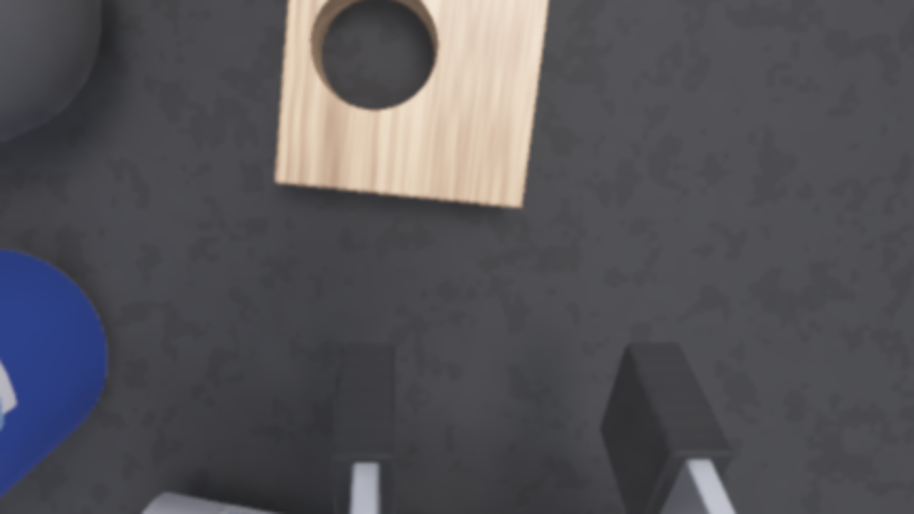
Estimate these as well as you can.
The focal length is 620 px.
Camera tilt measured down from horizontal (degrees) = 78
